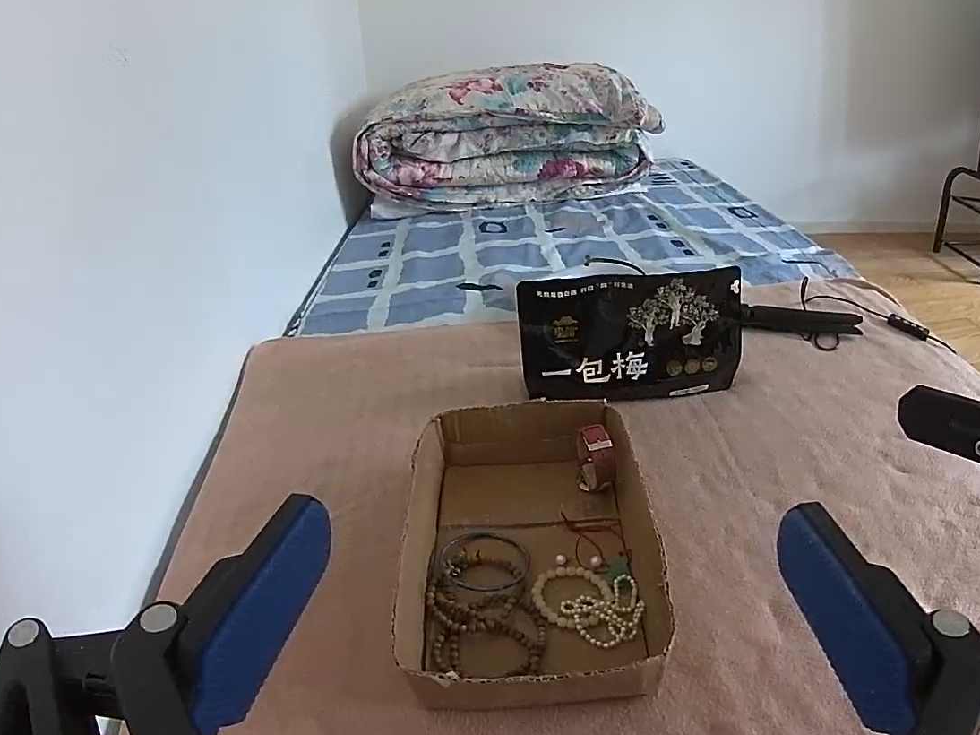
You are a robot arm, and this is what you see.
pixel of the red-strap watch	column 597, row 458
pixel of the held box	Not in the image
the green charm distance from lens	40.6 cm
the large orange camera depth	Not in view
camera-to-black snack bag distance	57.1 cm
